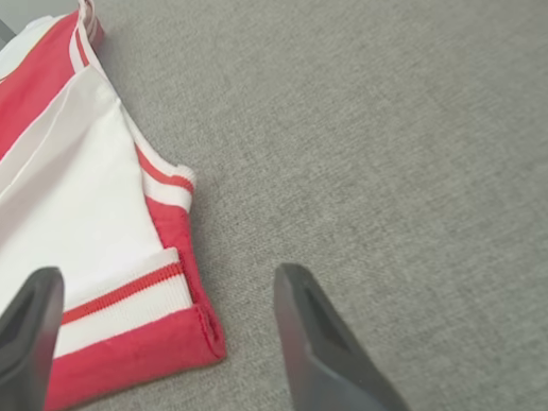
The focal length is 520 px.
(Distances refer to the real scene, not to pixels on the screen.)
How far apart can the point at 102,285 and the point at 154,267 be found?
0.019 m

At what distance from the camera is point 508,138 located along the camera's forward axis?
14.4cm

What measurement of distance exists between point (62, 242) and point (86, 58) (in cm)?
9.2

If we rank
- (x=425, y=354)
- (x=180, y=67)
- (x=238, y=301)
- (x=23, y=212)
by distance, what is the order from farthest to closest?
(x=180, y=67) > (x=23, y=212) > (x=238, y=301) > (x=425, y=354)

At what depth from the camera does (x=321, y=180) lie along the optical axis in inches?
6.26

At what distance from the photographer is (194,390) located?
138 millimetres

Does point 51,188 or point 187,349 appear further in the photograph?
point 51,188

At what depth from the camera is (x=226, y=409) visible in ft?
0.435

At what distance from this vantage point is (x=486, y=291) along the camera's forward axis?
12.6 centimetres

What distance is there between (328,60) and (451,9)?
0.126 ft

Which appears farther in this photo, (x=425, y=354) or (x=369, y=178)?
(x=369, y=178)

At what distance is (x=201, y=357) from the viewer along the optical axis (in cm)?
13.9

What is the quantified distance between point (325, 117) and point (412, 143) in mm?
30

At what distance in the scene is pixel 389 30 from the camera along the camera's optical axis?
7.13 inches

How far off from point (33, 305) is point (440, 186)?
10.4 centimetres

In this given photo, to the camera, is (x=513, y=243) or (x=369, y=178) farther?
(x=369, y=178)

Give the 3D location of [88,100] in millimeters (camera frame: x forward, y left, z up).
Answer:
(211, 77, 44)

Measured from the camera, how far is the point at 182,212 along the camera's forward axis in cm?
15.9

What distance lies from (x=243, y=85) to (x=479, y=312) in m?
0.115

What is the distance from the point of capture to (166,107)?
0.212 metres

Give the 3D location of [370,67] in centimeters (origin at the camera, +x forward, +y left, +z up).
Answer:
(17.6, -2.9, 4.3)

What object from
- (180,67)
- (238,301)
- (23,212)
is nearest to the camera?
(238,301)

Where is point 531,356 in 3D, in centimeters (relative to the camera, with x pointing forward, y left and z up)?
(11.6, -5.1, -3.1)
